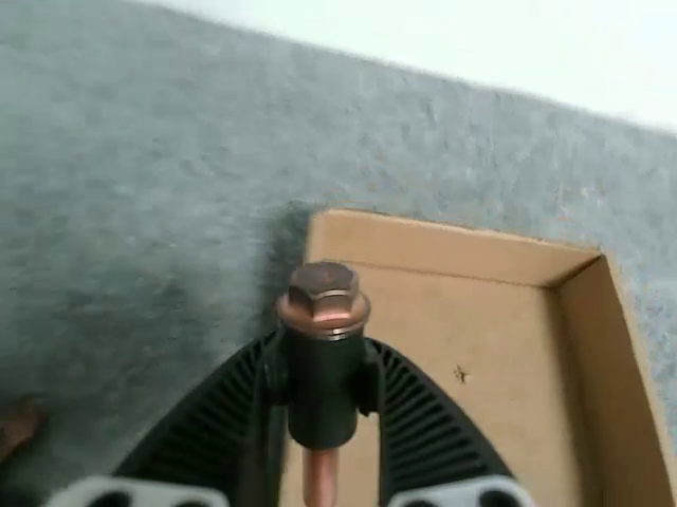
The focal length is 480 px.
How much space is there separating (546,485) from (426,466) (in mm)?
168

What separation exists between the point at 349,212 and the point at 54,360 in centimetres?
14.5

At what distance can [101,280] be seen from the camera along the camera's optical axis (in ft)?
0.75

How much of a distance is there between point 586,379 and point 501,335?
0.04 meters

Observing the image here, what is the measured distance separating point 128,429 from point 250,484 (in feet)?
0.47

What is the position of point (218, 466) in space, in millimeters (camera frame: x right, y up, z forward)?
(-22, -36, 81)

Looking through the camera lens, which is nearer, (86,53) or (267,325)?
(267,325)

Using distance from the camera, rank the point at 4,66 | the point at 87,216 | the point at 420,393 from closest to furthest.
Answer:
the point at 420,393 → the point at 87,216 → the point at 4,66

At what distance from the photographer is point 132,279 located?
0.23 meters

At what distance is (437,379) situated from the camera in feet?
0.76

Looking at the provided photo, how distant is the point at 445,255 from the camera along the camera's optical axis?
248mm

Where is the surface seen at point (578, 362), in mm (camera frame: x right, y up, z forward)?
(115, -55, 244)

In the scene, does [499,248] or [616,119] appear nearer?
[499,248]

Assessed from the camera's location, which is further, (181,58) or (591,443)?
(181,58)

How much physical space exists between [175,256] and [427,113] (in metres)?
0.20

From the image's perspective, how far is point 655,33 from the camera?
321 mm

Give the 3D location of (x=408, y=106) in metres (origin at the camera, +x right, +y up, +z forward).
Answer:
(0.041, 0.105, 0.338)

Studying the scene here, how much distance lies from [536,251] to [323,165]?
0.13 meters

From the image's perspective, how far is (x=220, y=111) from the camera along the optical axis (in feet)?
0.99

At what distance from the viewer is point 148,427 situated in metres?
0.20

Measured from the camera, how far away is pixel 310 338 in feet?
0.34

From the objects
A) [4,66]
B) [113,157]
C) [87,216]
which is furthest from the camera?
[4,66]

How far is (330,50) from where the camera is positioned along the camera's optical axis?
1.164 ft
